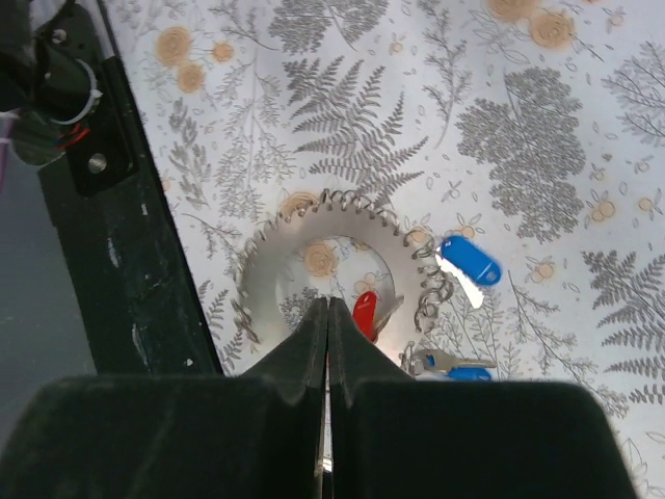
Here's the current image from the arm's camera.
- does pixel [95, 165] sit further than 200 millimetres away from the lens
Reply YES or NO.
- YES.
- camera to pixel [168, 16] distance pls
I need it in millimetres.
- 395 millimetres.
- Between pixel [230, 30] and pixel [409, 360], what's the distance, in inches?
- 13.1 inches.
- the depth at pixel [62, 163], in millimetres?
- 414 millimetres.
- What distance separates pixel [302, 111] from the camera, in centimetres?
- 35.1 centimetres.
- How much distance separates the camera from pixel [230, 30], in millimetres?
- 376 millimetres.
